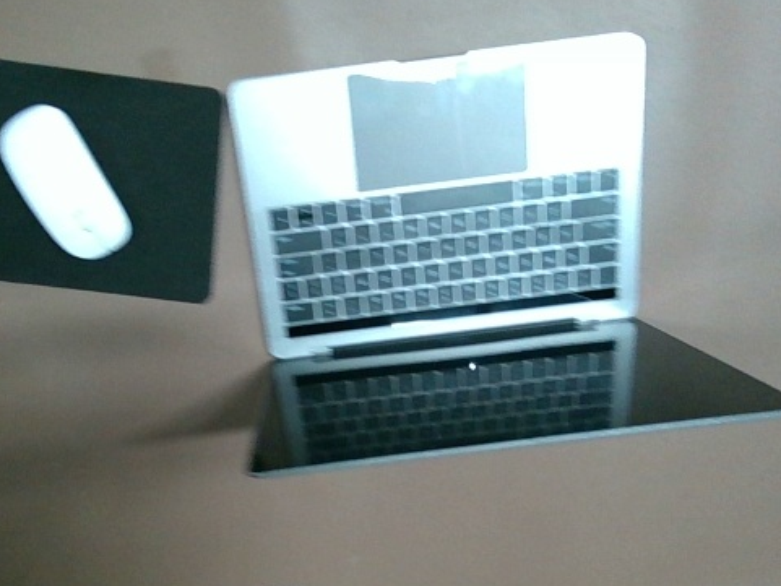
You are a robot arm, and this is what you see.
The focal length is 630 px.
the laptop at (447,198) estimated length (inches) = 12.0
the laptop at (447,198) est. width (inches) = 8.2
